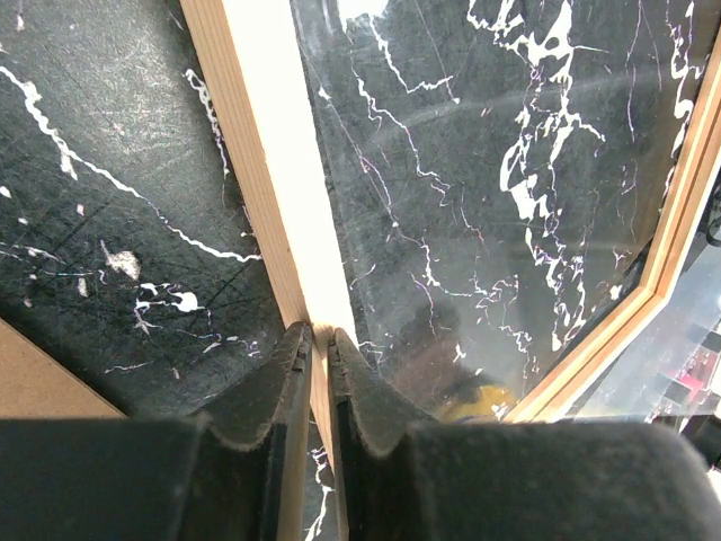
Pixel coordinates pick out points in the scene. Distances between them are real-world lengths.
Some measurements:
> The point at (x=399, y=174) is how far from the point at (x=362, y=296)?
Approximately 4.7 centimeters
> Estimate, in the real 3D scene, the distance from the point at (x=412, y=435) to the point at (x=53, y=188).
Approximately 9.7 centimeters
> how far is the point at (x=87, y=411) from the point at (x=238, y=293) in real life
Approximately 5.1 centimeters
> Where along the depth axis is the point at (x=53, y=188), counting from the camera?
Approximately 9.8 centimeters
